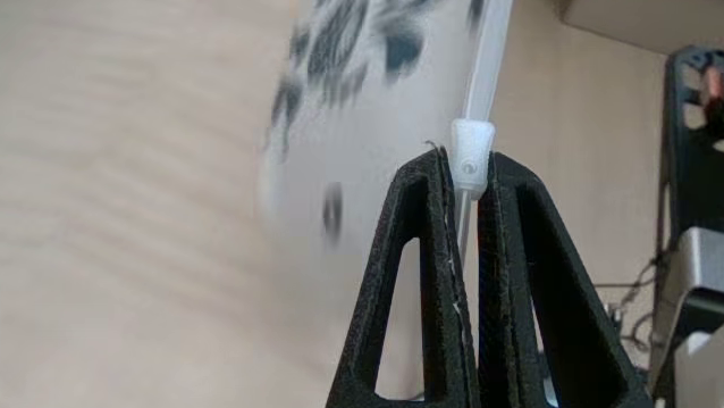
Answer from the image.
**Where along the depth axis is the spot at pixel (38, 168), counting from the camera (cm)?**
27.0 cm.

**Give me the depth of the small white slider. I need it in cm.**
12.0 cm or so.

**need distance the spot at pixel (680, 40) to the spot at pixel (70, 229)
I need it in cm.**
They're about 149.7 cm apart.

